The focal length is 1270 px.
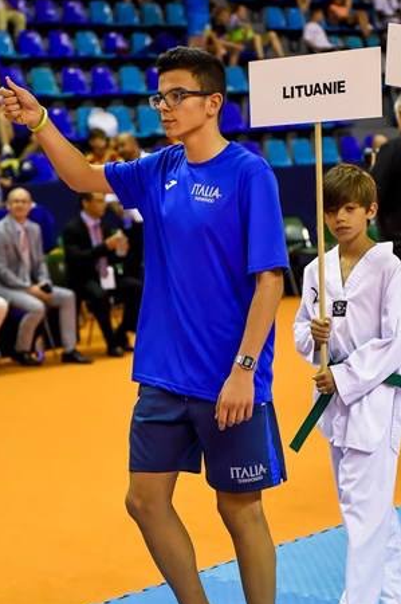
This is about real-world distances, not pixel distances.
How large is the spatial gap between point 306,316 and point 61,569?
174 cm

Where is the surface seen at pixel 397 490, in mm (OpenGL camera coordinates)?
(1001, -957, -6427)

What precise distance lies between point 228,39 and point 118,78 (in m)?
2.26

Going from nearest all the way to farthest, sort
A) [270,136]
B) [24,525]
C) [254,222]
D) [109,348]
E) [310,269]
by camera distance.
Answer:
[254,222] → [310,269] → [24,525] → [109,348] → [270,136]

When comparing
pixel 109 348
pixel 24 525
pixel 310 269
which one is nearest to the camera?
pixel 310 269

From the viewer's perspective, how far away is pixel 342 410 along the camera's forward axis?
14.2 feet

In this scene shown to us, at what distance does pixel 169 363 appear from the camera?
3790mm

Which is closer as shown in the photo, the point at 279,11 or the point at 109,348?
the point at 109,348

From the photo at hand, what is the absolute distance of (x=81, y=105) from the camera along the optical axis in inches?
608

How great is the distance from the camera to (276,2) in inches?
763

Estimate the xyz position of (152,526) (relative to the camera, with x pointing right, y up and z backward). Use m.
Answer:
(-0.15, -0.68, -3.82)

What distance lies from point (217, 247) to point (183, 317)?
0.77 ft

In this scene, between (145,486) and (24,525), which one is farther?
(24,525)

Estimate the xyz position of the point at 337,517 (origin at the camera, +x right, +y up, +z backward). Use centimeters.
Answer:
(65, -102, -602)

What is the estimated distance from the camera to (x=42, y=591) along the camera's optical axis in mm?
5100

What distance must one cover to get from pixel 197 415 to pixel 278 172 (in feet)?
36.7

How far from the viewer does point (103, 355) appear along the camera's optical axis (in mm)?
11124

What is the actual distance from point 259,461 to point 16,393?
5791mm

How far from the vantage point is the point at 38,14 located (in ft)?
52.3

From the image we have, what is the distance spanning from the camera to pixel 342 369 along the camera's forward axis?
4.24 metres

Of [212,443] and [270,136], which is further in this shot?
[270,136]

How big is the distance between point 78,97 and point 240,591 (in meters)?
11.1

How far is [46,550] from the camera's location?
5628mm
